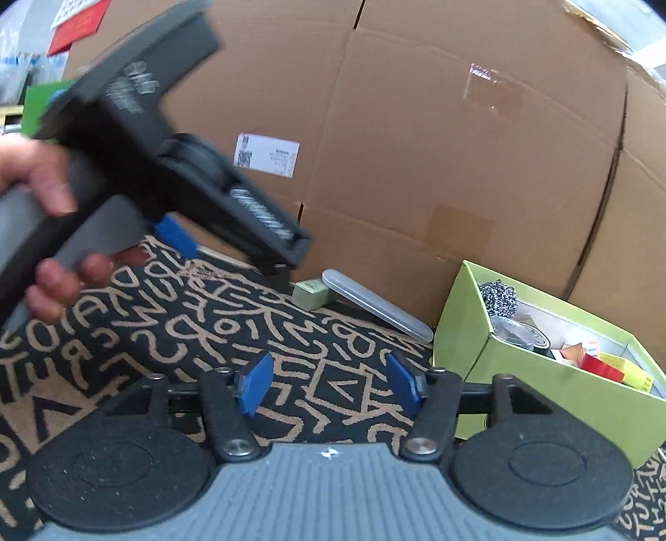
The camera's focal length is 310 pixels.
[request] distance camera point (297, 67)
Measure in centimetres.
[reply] Around 29.2 centimetres
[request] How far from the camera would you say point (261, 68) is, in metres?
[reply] Around 0.302 metres
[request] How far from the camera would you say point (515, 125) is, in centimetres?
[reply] Around 25.1 centimetres
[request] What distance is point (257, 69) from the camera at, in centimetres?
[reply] Around 30.4 centimetres
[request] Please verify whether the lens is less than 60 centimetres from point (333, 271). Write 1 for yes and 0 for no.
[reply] 1
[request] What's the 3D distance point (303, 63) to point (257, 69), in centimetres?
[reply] Around 5.9 centimetres
